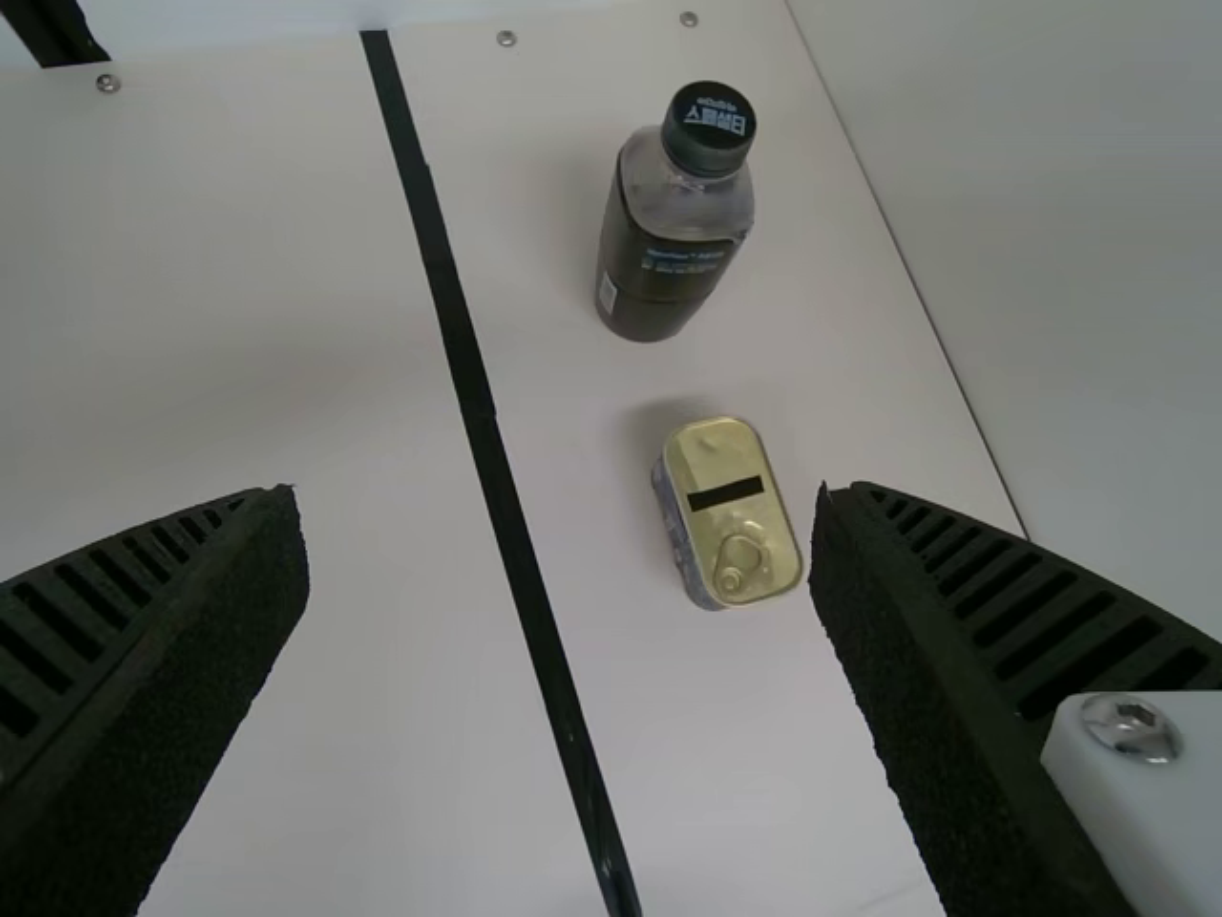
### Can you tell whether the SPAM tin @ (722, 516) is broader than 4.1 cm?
yes

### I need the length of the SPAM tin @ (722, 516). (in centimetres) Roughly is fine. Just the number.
10

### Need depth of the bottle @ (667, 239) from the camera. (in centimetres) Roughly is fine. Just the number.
36

